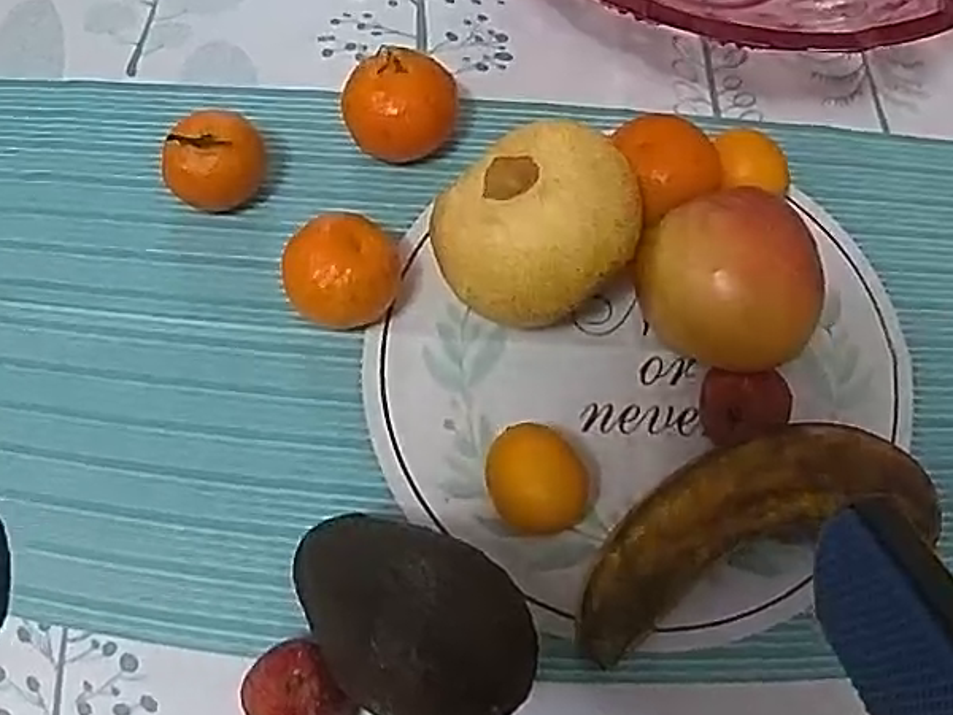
gripper opening for the large yellow pear-like fruit located at (544, 218):
71 millimeters
the small red fruit located at (296, 706) camera range:
259 millimeters
the smaller mandarin located at (745, 153)–the small red fruit located at (296, 706) distance:
254 millimeters
